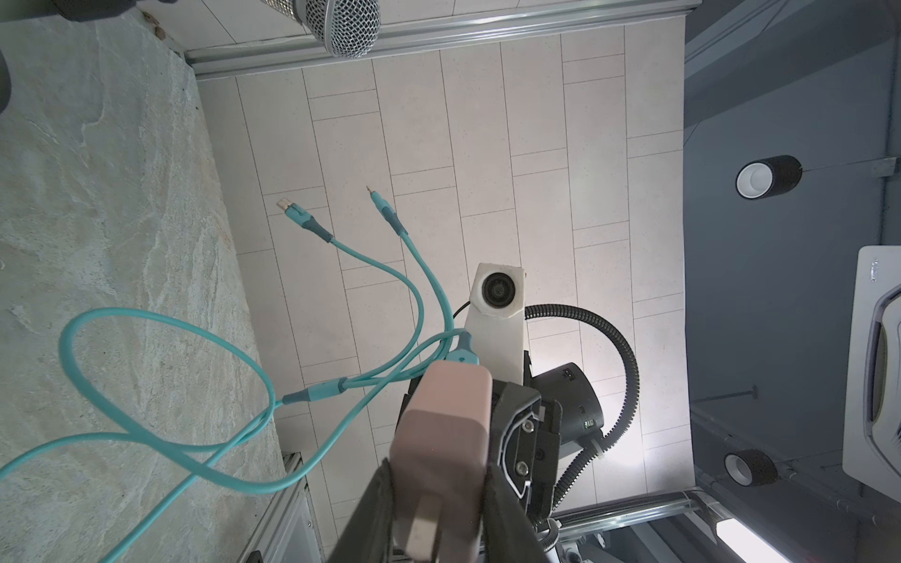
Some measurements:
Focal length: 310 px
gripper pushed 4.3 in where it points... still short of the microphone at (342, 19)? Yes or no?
Yes
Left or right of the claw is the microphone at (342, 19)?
Left
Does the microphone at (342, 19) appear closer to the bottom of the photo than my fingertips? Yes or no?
No
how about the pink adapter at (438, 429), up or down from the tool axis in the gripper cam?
Up
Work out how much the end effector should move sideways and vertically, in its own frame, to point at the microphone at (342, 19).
Left by 2.3 in, up by 5.7 in
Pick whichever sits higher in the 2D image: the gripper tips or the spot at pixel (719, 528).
The gripper tips
